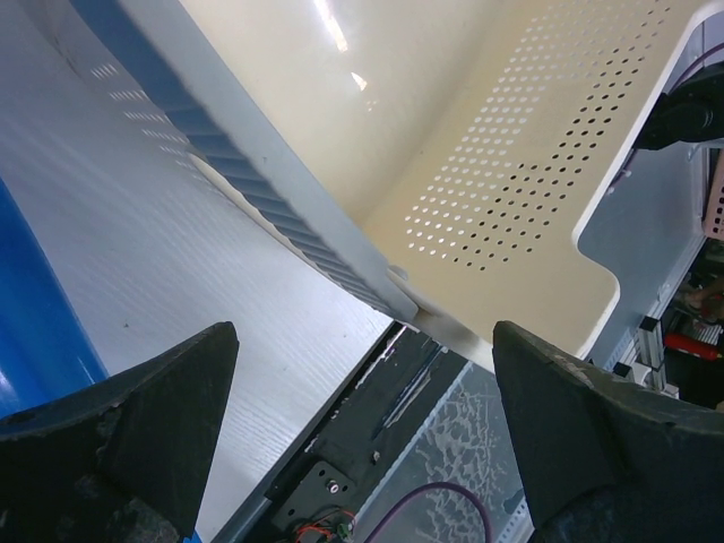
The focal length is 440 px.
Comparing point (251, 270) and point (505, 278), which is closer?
point (505, 278)

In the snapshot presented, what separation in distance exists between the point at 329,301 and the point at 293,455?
13.8cm

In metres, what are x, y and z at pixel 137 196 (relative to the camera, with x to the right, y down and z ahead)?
(-0.130, -0.042, 0.246)

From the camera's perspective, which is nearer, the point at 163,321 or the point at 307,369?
the point at 163,321

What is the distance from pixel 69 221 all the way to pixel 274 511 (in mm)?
283

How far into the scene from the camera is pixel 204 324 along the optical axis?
291 millimetres

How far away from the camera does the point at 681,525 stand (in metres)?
0.063

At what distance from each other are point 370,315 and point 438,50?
226 mm

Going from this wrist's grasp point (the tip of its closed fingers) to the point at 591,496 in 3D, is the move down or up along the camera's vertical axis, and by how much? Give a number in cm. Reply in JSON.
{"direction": "down", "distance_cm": 2.4}

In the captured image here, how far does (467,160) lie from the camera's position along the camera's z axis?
0.329 metres

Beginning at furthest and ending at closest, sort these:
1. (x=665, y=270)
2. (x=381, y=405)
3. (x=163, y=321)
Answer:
(x=665, y=270)
(x=381, y=405)
(x=163, y=321)

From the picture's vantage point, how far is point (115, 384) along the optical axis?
3.59 inches

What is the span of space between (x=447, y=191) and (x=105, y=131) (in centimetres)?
21.6

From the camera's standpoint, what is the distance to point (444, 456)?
20.24 inches

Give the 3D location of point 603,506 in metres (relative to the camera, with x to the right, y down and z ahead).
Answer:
(0.042, 0.043, 0.079)

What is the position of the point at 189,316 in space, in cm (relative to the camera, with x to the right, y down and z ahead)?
(-11.5, 2.9, 28.3)

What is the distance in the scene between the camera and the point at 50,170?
218 mm

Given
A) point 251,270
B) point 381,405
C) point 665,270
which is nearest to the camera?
point 251,270

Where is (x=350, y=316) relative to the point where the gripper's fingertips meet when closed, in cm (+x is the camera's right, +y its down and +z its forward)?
(-1.3, 1.9, 22.2)

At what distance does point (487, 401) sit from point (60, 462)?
0.535m

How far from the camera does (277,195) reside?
0.126 meters

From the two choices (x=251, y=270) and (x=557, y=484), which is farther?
(x=251, y=270)

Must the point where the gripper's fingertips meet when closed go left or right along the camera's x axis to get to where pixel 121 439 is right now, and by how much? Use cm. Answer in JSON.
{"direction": "left", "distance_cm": 4.2}

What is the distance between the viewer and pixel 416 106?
0.357 meters

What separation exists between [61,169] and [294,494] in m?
0.308

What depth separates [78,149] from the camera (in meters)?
0.223

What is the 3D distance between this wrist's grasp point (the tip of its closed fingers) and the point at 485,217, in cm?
16.7
